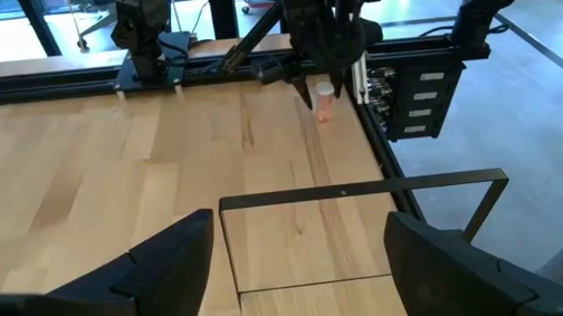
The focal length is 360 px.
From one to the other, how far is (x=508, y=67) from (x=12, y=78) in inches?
96.90

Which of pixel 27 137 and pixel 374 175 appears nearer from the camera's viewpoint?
pixel 374 175

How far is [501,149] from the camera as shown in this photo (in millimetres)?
1695

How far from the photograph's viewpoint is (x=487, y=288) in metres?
0.064

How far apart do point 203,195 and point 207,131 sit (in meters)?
0.138

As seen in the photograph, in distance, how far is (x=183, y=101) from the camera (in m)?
0.647

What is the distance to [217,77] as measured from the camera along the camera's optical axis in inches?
26.69

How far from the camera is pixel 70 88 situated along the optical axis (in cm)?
66.7

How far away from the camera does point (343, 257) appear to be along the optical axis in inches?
16.18

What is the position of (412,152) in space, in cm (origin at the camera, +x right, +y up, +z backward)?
(60.3, 2.5, -168.9)

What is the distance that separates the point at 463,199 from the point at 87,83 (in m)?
1.174

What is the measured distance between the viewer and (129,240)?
17.13 inches

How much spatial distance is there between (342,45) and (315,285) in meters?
0.285

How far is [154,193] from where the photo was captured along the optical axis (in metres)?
0.489

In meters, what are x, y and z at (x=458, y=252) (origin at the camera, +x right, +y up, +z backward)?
(0.037, -0.020, -0.076)

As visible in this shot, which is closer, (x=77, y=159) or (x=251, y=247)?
(x=251, y=247)

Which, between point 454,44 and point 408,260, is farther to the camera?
point 454,44

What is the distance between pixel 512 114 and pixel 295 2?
6.050 feet

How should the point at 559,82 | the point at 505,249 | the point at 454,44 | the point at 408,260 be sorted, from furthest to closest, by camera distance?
the point at 559,82 > the point at 505,249 > the point at 454,44 > the point at 408,260

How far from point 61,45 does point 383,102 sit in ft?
7.384

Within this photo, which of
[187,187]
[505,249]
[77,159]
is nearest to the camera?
[187,187]

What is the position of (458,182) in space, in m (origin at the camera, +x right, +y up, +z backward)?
(0.126, -0.018, -0.262)

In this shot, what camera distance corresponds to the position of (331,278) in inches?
15.46
